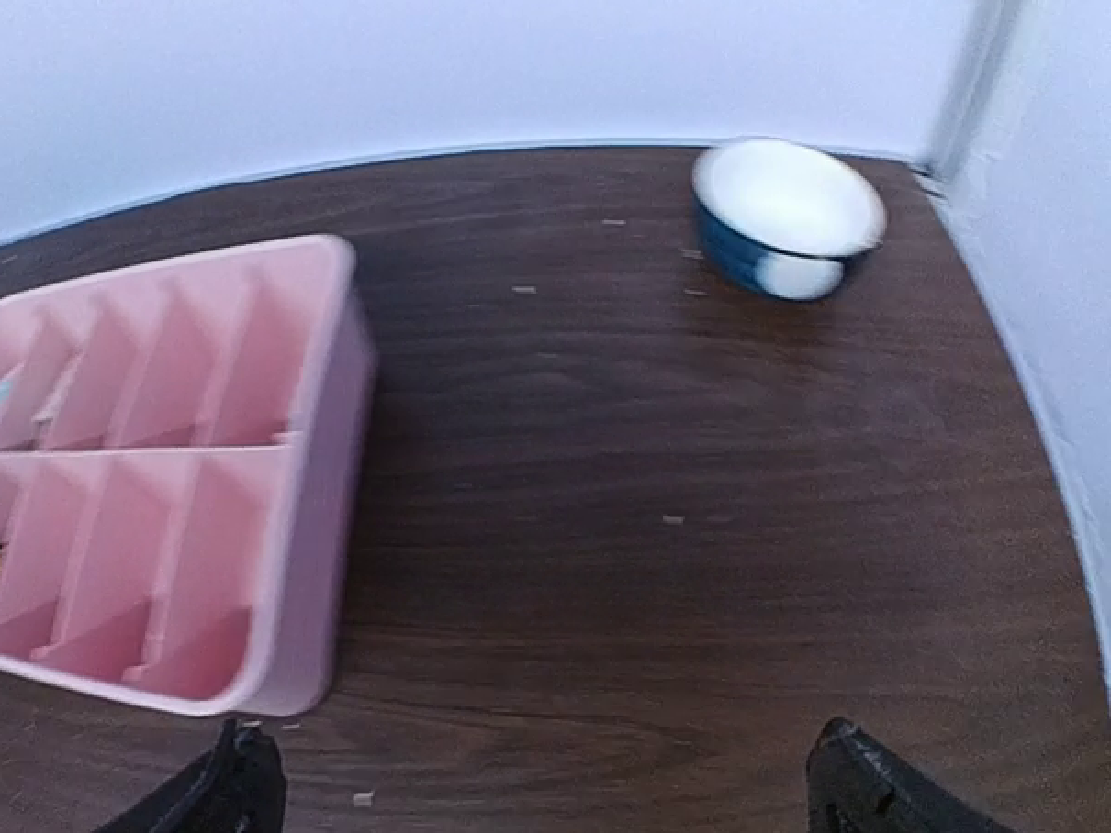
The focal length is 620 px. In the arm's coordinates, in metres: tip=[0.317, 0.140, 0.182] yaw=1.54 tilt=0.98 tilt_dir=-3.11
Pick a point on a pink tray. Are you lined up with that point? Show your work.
Pink tray: at (179, 606)
Where the gripper would land if lowered vertically: (578, 780)
Gap right in the image ≈ -0.174 m
Gap up in the image ≈ 0.064 m
Image right, in the arm's axes = (cos(yaw), sin(yaw)) = (cos(1.54), sin(1.54)) = (0.031, 1.000)
Image up, in the arm's axes = (-sin(yaw), cos(yaw)) = (-1.000, 0.031)
Move = gap right × image right + gap up × image up = -0.174 × (0.031, 1.000) + 0.064 × (-1.000, 0.031) = (-0.069, -0.172) m
New position = tip + move = (0.317, 0.140) + (-0.069, -0.172) = (0.248, -0.032) m
Length of the move = √((-0.069)² + (-0.172)²) = 0.185 m
Lined up (within 0.02 m)? 0.185 ≥ 0.02, so no
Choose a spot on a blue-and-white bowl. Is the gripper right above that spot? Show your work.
Blue-and-white bowl: at (790, 215)
Where the gripper would land if lowered vertically: (578, 780)
Gap right in the image ≈ 0.153 m
Gap up in the image ≈ 0.308 m
Image right, in the arm's axes = (cos(yaw), sin(yaw)) = (cos(1.54), sin(1.54)) = (0.031, 1.000)
Image up, in the arm's axes = (-sin(yaw), cos(yaw)) = (-1.000, 0.031)
Move = gap right × image right + gap up × image up = 0.153 × (0.031, 1.000) + 0.308 × (-1.000, 0.031) = (-0.303, 0.163) m
New position = tip + move = (0.317, 0.140) + (-0.303, 0.163) = (0.014, 0.303) m
Length of the move = √((-0.303)² + 0.163²) = 0.344 m
Lined up (within 0.02 m)? 0.344 ≥ 0.02, so no
